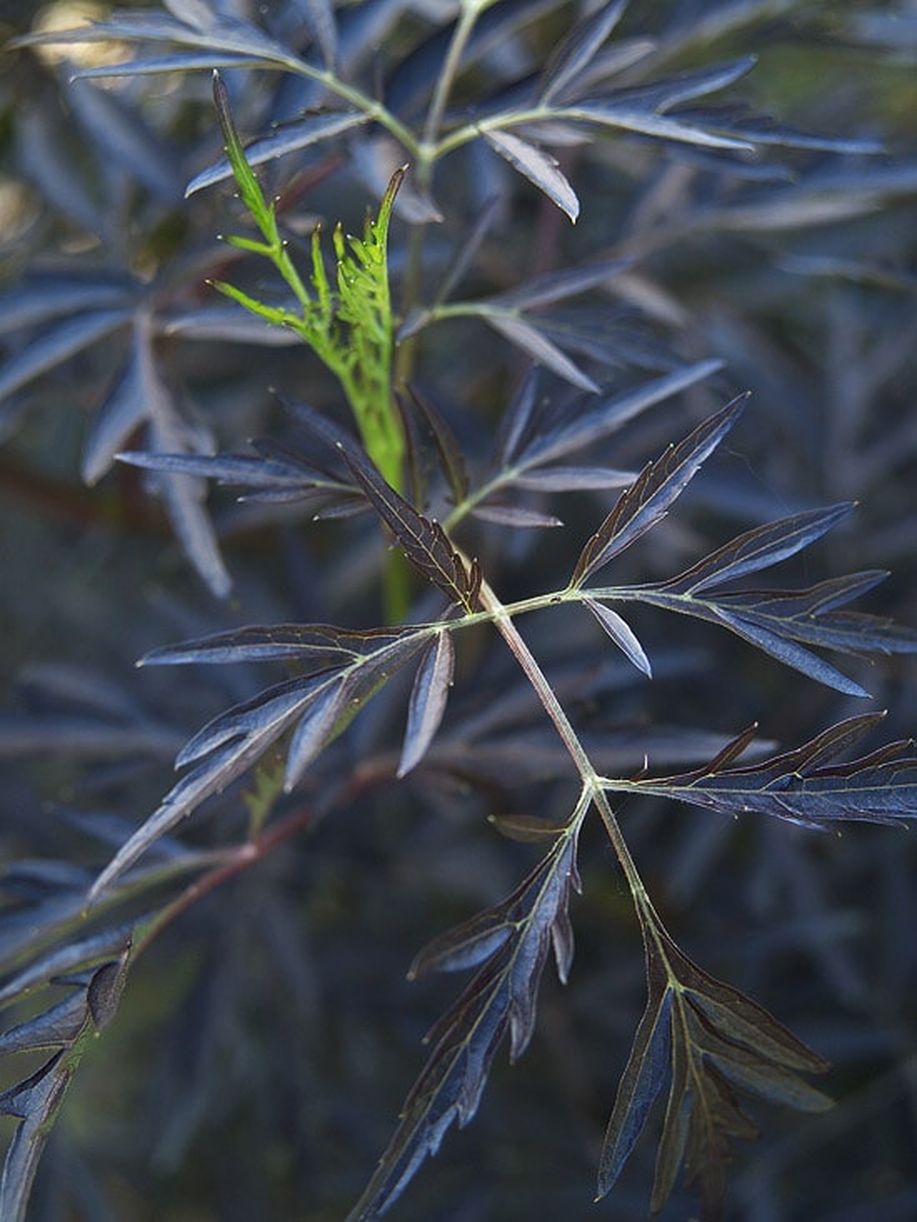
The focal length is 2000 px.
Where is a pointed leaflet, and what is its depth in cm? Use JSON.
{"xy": [479, 1014], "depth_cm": 37.5}
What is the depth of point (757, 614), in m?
0.38
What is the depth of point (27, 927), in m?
0.43
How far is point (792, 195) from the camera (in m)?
0.54
